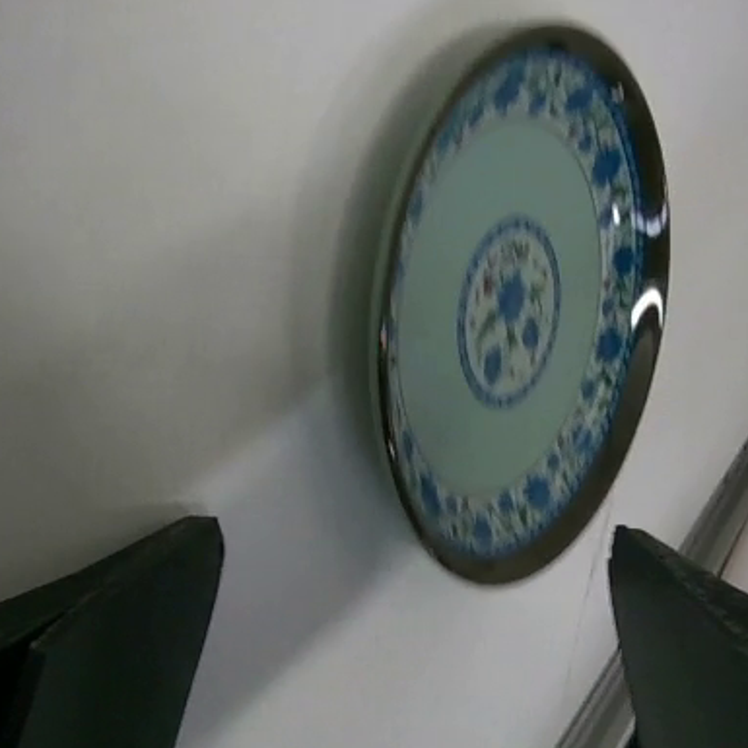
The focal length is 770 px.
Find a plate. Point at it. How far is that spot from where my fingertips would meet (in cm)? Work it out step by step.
Where the fingertips would meet: pixel (406, 539), depth ≈ 14.9 cm
Plate: pixel (525, 263), depth ≈ 22.2 cm
Forward = object depth − fingertip depth = 22.2 − 14.9 = 7.3 cm
Right of the fingertips ≈ 3.2 cm
Down from the fingertips ≈ -7.2 cm
Distance = √(forward² + right² + down²) = √(7.3² + 3.2² + (-7.2)²) = 10.7 cm
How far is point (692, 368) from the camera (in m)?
0.364
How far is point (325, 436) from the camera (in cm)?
17.3
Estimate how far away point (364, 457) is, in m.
0.186
